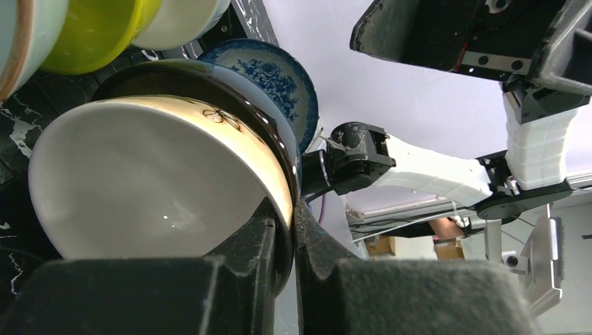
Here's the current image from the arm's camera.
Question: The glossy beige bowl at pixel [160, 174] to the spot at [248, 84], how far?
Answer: 6.1 cm.

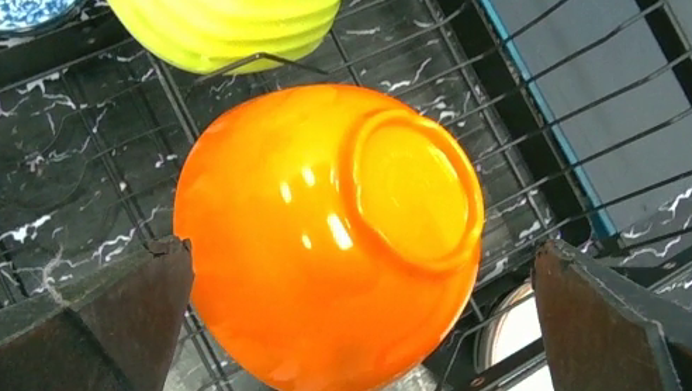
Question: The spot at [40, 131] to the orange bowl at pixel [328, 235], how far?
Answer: 35.1 cm.

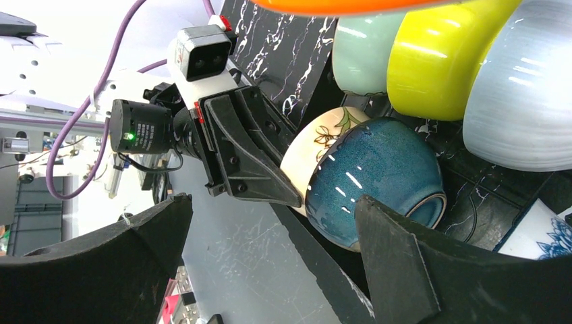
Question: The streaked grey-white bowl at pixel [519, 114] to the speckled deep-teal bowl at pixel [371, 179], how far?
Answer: 9.2 cm.

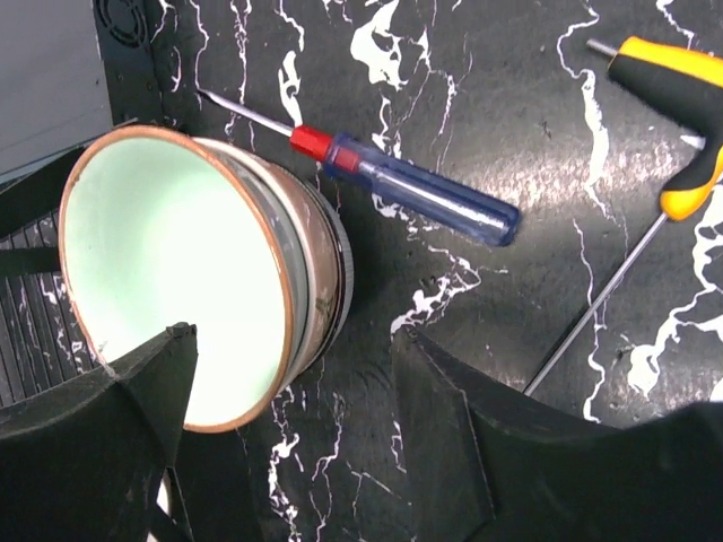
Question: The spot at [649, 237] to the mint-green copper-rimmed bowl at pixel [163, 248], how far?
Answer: 20.3 cm.

